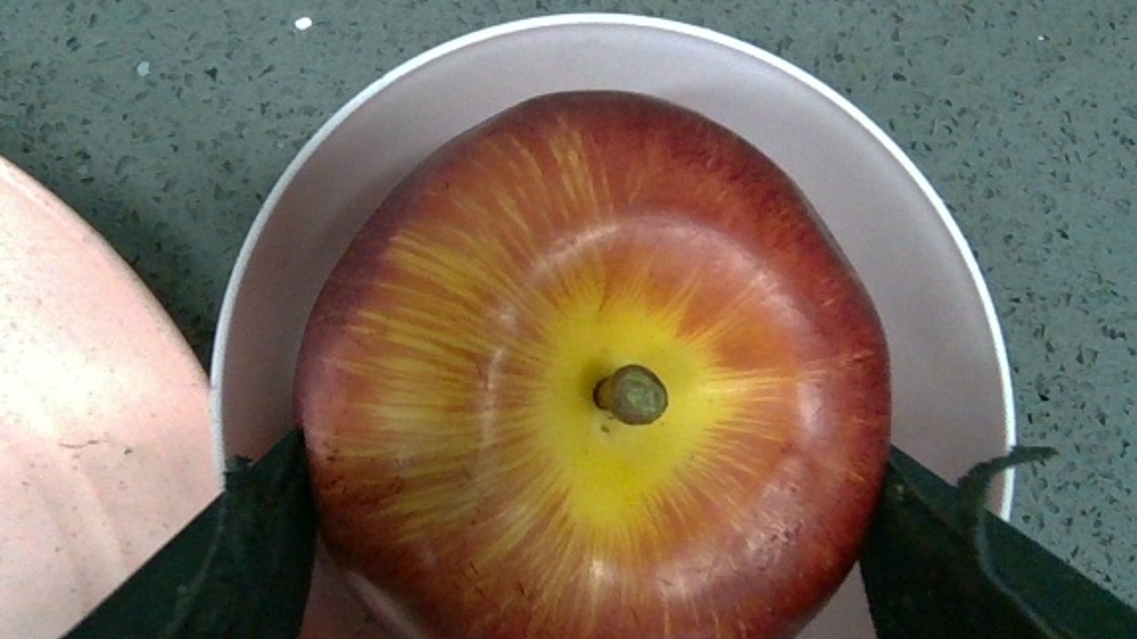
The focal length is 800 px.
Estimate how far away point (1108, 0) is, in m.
0.205
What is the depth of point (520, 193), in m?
0.088
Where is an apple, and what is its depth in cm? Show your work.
Position in the image: (592, 374)
Opposite edges: (342, 575), (834, 247)
Span in pixels = sqrt((834 - 342)^2 + (575 - 247)^2) = 591 px
Actual span ≈ 6.9 cm
Depth = focal length * actual span / span in pixels = 800 * 6.9 / 591 = 9.3 cm
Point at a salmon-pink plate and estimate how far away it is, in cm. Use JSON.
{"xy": [40, 443], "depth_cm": 13.6}
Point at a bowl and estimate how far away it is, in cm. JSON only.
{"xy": [935, 292], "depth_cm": 13.0}
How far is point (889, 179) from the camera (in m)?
0.131
